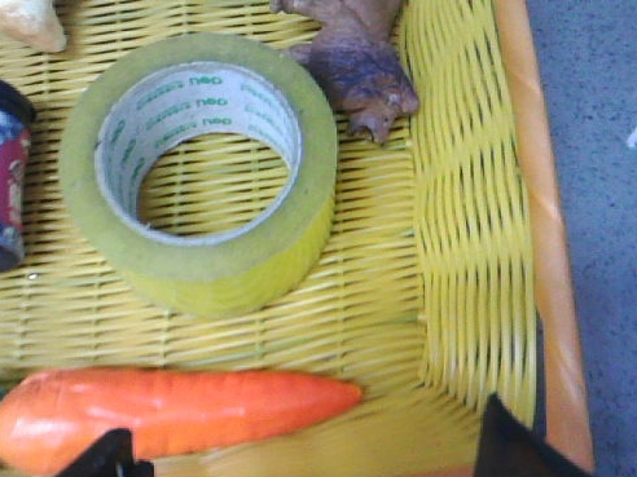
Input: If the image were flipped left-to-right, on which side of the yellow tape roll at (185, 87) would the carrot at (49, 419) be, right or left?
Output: right
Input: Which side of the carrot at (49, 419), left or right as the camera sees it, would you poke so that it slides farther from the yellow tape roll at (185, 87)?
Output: right
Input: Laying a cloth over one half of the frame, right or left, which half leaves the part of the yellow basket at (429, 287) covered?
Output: right
